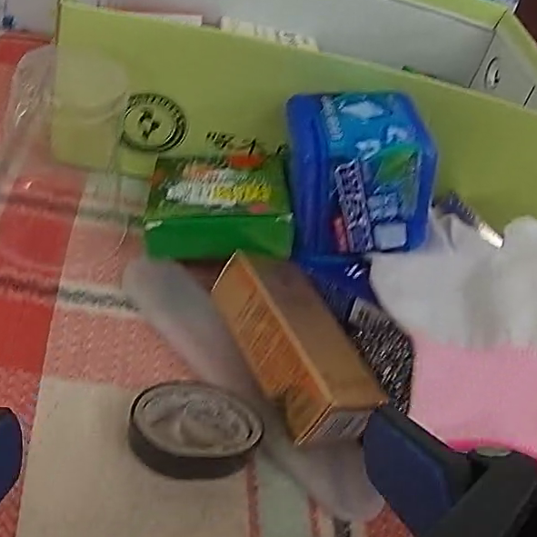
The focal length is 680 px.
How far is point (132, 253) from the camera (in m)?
0.30
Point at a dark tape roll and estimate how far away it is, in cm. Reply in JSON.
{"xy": [195, 427], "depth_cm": 22.4}
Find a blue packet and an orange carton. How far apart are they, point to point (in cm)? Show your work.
Blue packet: at (361, 174), depth: about 25.8 cm
Orange carton: at (293, 346), depth: about 23.2 cm
Difference in the image plane: about 7.0 cm
Depth difference = 25.8 - 23.2 = 2.6 cm
Total distance = sqrt(difference in the image plane^2 + depth difference^2) = sqrt(7.0^2 + 2.6^2) = 7.5 cm
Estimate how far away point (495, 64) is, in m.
0.42
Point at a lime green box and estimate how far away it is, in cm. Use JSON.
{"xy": [320, 66], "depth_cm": 28.2}
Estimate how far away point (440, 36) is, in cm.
42.7
